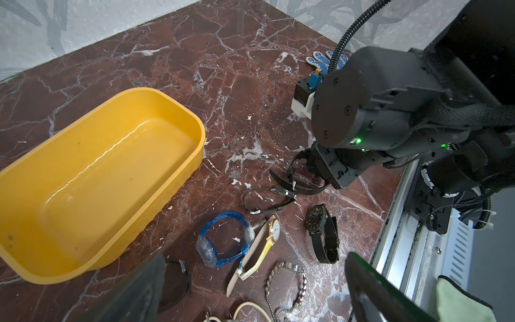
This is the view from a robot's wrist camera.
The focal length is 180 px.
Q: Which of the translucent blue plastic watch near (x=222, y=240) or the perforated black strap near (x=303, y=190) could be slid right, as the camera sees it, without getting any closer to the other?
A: The perforated black strap
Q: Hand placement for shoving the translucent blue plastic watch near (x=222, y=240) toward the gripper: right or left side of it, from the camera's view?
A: Left
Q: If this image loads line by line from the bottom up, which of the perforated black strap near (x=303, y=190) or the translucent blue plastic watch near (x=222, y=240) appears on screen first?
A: The translucent blue plastic watch
